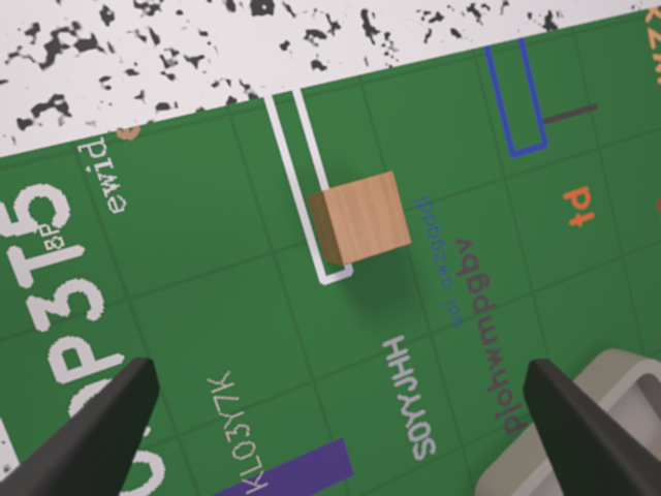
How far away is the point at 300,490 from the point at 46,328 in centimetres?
11.9

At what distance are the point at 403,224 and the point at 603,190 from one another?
126mm

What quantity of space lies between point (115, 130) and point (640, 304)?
26.2 cm

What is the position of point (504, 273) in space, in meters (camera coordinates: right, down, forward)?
(0.082, 0.012, 0.203)

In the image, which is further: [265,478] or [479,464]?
[479,464]

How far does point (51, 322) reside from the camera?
155 mm

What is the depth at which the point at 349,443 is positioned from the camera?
18.6cm

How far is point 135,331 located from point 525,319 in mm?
173

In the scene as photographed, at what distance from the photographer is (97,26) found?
155 mm

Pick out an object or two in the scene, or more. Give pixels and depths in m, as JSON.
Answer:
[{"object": "tray", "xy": [605, 391], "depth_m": 0.200}, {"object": "block", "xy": [359, 219], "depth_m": 0.155}]

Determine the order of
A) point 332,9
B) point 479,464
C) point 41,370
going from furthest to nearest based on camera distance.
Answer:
point 479,464
point 332,9
point 41,370

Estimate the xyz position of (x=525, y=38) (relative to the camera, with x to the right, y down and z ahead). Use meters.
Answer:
(0.091, -0.098, 0.201)

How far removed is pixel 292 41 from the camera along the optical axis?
174mm

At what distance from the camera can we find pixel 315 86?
17.7 centimetres

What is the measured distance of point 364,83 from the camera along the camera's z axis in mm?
182

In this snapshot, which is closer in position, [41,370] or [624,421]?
[41,370]

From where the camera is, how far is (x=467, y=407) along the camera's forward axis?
201 millimetres

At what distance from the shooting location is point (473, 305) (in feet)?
0.655
